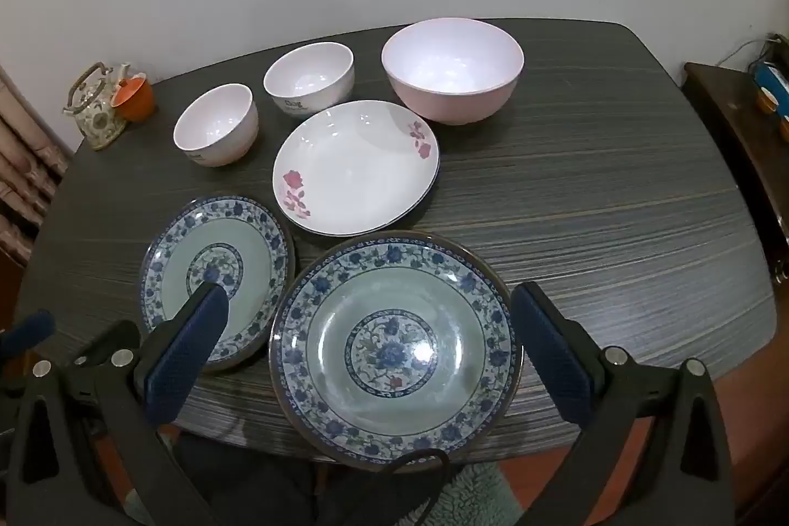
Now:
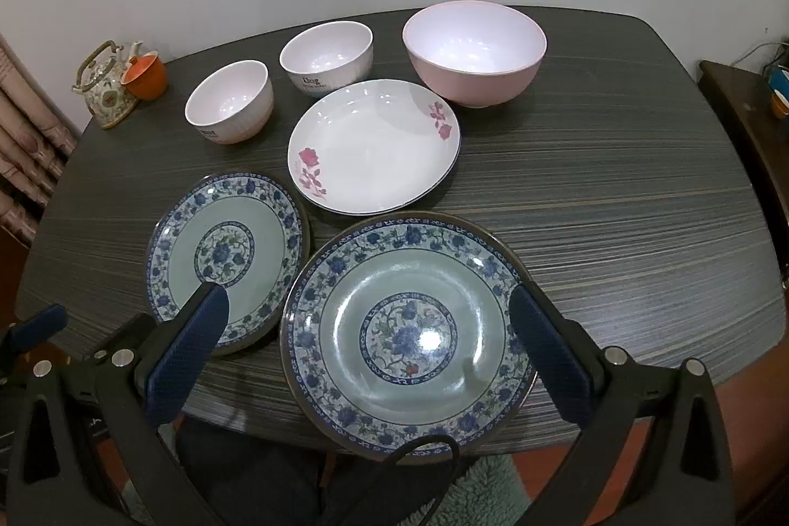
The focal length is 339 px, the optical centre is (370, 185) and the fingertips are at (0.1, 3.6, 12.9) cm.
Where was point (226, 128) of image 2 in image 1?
[213, 151]
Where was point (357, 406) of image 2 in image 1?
[344, 418]
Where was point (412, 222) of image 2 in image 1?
[392, 242]
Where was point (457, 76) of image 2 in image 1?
[434, 96]
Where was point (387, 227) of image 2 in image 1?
[369, 247]
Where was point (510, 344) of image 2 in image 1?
[491, 356]
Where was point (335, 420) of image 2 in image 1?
[323, 432]
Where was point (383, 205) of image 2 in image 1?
[365, 226]
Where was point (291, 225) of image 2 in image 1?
[277, 246]
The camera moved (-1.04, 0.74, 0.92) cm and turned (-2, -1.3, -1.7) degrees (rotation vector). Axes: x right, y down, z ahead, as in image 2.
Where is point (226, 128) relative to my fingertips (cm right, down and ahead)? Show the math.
In image 1: (213, 151)
Lens distortion: small
With the camera's turn undone = (213, 151) rotated by (2, 1.3, 1.7) degrees = (223, 135)
Shift in y = 135 - 128 = 7 px, too small to triangulate
Depth by eye ≈ 33.0 cm
Right of the camera ≈ -15.2 cm
Down from the camera ≈ -6.0 cm
From the fingertips = (right, down, depth) - fingertips = (-15.2, -6.0, 33.0) - (0.1, 3.6, 12.9) = (-15.3, -9.6, 20.1) cm
Between the fingers? no
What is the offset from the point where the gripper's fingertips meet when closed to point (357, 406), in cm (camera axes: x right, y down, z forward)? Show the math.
In image 1: (344, 418)
Lens distortion: too large to triangulate
Depth by eye ≈ 20.0 cm
Right of the camera ≈ -0.9 cm
Down from the camera ≈ 15.5 cm
From the fingertips = (right, down, depth) - fingertips = (-0.9, 15.5, 20.0) - (0.1, 3.6, 12.9) = (-1.0, 11.9, 7.1) cm
Between the fingers? no
